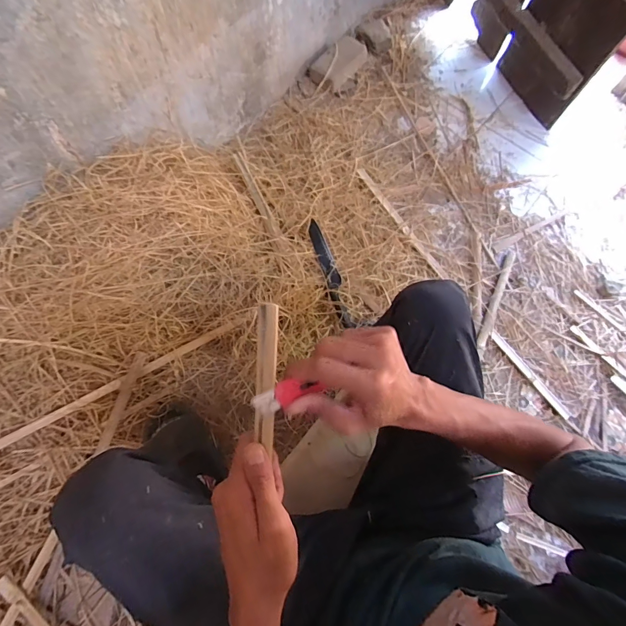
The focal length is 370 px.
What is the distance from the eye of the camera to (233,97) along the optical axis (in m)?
1.100

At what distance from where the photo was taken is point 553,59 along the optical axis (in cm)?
114.2

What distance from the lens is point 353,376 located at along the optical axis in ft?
0.993

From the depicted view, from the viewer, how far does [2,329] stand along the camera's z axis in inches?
30.80

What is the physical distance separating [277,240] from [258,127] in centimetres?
49.5

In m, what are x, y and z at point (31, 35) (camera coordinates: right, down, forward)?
(-0.491, -0.484, 0.641)

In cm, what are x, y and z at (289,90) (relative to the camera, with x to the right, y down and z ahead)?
(-8.1, -76.7, 126.9)

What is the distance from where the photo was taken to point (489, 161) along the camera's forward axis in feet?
3.985

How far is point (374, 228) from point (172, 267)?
560 millimetres

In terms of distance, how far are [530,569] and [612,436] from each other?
382mm

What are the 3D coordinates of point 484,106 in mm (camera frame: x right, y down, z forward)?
(593, -711, 1269)

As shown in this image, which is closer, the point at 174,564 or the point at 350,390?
the point at 350,390

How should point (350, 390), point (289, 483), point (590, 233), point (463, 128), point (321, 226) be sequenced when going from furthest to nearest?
point (463, 128) → point (590, 233) → point (321, 226) → point (289, 483) → point (350, 390)

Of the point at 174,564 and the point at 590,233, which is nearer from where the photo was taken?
the point at 174,564

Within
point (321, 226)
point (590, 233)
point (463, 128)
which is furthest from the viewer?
point (463, 128)

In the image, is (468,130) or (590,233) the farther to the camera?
(468,130)

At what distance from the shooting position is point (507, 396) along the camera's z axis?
3.147 ft

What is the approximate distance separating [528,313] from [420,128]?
2.337 ft

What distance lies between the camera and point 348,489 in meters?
0.658

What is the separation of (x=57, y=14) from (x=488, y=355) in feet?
3.876

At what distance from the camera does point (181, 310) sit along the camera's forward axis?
0.884 m

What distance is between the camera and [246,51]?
1022 millimetres

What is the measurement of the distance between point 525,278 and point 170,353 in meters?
0.988
